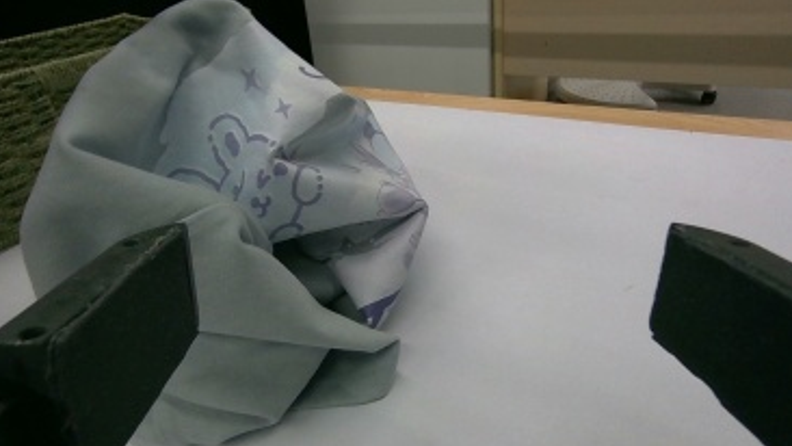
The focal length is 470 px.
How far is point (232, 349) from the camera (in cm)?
19.0
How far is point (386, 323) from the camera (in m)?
0.247
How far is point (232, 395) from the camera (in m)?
0.193
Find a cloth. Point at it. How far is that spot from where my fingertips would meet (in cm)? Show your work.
Where the fingertips would meet: pixel (417, 235), depth ≈ 11.2 cm
Cloth: pixel (210, 137), depth ≈ 19.9 cm
Forward = object depth - fingertip depth = 19.9 - 11.2 = 8.7 cm
Right of the fingertips ≈ -8.0 cm
Down from the fingertips ≈ -3.6 cm
Distance = sqrt(forward^2 + right^2 + down^2) = sqrt(8.7^2 + (-8.0)^2 + (-3.6)^2) = 12.4 cm
